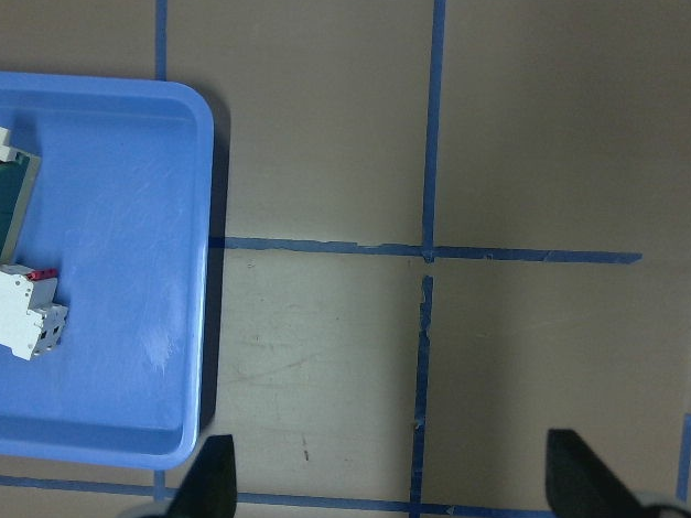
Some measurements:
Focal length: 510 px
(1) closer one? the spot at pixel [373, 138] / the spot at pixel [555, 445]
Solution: the spot at pixel [555, 445]
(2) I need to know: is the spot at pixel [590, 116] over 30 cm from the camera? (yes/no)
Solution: yes
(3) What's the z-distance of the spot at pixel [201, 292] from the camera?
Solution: 42.9 cm
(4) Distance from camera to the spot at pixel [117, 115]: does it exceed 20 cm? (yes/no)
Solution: yes
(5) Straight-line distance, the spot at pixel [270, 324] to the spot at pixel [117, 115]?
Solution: 22.8 cm
